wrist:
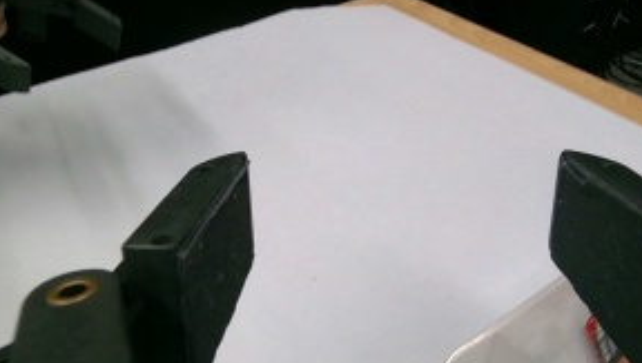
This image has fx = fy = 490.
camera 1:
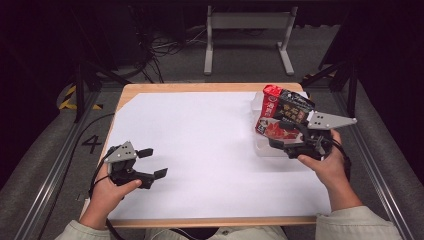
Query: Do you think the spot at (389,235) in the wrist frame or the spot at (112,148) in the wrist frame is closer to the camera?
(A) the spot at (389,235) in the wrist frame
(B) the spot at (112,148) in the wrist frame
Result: A
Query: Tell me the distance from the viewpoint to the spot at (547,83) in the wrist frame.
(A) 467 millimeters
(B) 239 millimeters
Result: A
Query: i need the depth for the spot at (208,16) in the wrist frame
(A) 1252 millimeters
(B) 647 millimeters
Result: A
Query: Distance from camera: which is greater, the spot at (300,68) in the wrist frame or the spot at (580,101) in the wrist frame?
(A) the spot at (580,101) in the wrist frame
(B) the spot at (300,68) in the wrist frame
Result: B
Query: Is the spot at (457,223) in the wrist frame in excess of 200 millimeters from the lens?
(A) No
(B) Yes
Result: B
